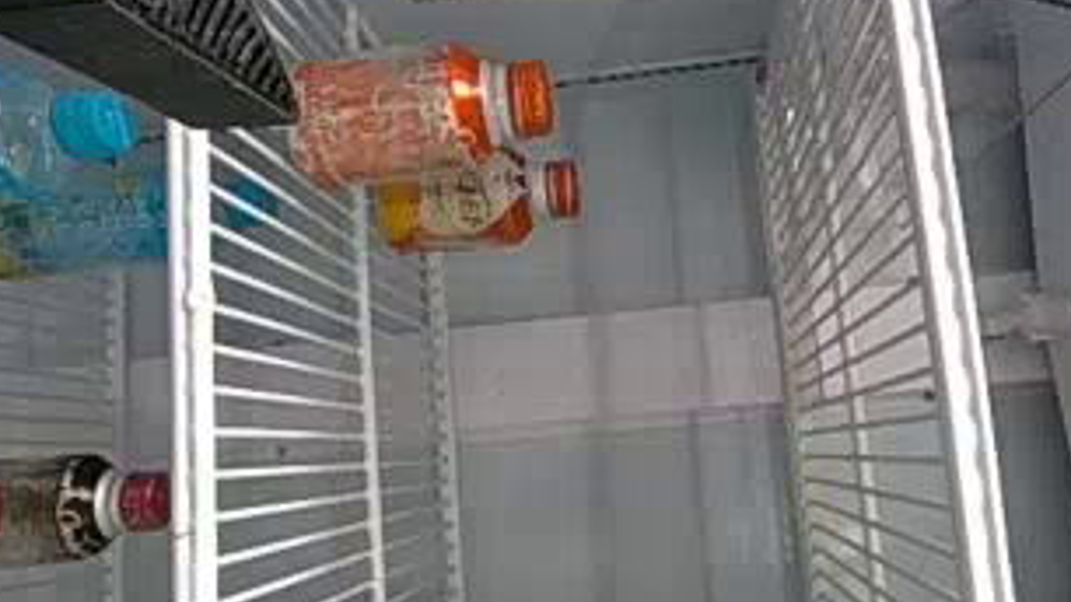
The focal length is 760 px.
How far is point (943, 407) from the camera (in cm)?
25.8
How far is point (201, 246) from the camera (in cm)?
29.7
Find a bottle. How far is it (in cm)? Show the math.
Location: (36, 512)
Edge pixels: (54, 461), (62, 562)
Size in pixels = sqrt((62 - 54)^2 + (562 - 461)^2) = 101 px
True size ≈ 6.2 cm
Distance = focal length * true size / size in pixels = 760 * 6.2 / 101 = 46.7 cm
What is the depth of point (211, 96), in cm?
14.8
